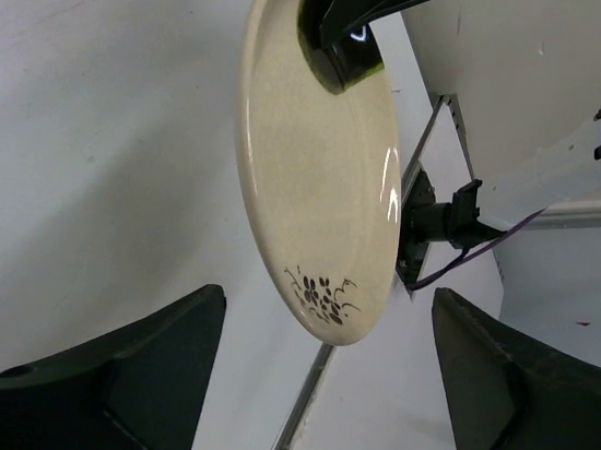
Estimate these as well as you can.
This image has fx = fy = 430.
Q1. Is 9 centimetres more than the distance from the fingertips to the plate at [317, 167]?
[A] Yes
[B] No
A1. A

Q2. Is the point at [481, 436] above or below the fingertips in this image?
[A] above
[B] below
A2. B

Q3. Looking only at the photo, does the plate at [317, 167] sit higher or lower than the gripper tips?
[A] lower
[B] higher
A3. B

